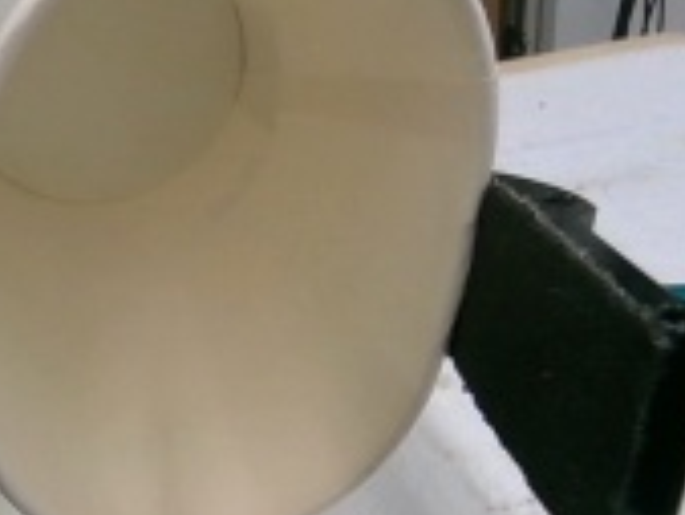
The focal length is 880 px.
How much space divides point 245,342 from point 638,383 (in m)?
0.066

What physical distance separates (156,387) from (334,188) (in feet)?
0.134

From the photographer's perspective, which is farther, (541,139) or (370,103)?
(541,139)

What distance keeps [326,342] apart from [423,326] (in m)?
0.018

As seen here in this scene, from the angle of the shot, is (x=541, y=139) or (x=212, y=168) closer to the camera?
(x=212, y=168)

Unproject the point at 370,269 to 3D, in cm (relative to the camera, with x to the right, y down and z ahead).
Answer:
(0.3, 0.2, 12.9)

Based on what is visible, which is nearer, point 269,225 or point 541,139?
point 269,225

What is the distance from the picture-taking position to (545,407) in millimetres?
98

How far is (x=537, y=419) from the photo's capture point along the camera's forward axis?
100 millimetres

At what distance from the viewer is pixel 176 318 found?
14.2 centimetres

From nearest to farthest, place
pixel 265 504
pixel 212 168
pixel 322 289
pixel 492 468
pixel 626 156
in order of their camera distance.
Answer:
pixel 265 504, pixel 322 289, pixel 212 168, pixel 492 468, pixel 626 156

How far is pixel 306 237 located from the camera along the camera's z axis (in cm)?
14.2

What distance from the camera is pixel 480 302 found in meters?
0.112

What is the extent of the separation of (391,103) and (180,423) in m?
0.052

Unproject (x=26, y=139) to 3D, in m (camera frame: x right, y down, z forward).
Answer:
(-0.058, -0.022, 0.155)

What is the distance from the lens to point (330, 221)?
139 millimetres

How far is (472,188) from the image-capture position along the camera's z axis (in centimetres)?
11.2

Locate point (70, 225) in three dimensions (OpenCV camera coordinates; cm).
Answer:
(-5.0, -0.6, 15.7)

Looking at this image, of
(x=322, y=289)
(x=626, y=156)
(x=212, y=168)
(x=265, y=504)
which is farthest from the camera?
(x=626, y=156)

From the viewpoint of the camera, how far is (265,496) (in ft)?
0.364

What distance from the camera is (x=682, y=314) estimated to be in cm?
8.5

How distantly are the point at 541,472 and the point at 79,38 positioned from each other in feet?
0.326
